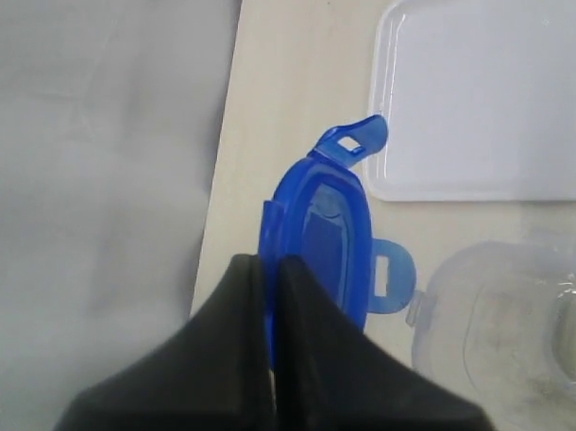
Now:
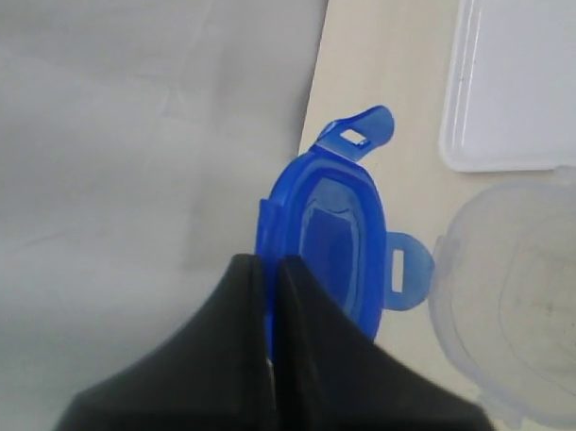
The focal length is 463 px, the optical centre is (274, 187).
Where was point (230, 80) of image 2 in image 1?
[139, 101]
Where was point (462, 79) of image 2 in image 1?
[382, 112]
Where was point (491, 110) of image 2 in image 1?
[411, 143]
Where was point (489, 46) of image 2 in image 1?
[406, 82]
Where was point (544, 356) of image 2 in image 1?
[476, 377]
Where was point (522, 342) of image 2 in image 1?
[454, 365]
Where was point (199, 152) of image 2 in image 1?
[107, 180]
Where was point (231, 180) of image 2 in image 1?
[143, 209]
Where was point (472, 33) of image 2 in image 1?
[389, 68]
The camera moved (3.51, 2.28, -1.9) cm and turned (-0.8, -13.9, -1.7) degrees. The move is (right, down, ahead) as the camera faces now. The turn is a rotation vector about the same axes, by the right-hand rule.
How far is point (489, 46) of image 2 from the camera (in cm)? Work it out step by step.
Same point in image 1: (406, 82)
Lens distortion: small
Corrected for the turn = (406, 82) rotated by (0.8, 13.9, 1.7) degrees = (544, 69)
Parallax in x = 544 - 489 = 55 px
Pixels from centre = 544 - 274 = 270 px
Depth = (focal length * move right - pixels from centre * move ahead) / parallax = (463 * 3.51 - 270 * (-1.9)) / 55 = (1625.13 - (-513)) / 55 = 2138.13 / 55 = 38.9 cm
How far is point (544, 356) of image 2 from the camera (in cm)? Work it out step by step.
Same point in image 1: (476, 377)
Lens distortion: small
Corrected for the turn = (476, 377) rotated by (0.8, 13.9, 1.7) degrees = (620, 406)
Parallax in x = 620 - 544 = 76 px
Pixels from centre = 620 - 274 = 346 px
Depth = (focal length * move right - pixels from centre * move ahead) / parallax = (463 * 3.51 - 346 * (-1.9)) / 76 = (1625.13 - (-657.4)) / 76 = 2282.53 / 76 = 30.0 cm
